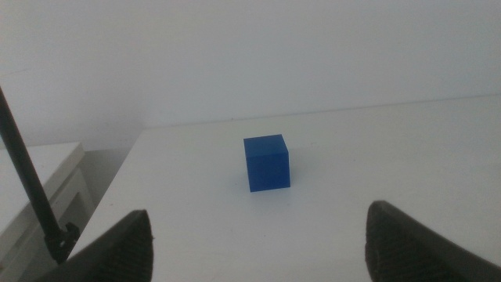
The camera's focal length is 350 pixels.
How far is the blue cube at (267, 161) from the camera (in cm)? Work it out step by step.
True size ≈ 6.6 cm
Edge pixels: (264, 136), (271, 188)
Size in pixels = √((271 − 264)² + (188 − 136)²) = 52 px
Depth = focal length × true size / size in pixels = 350 × 6.6 / 52 = 44.4 cm
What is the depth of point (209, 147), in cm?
56.4
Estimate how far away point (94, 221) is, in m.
0.42
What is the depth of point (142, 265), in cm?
10.8
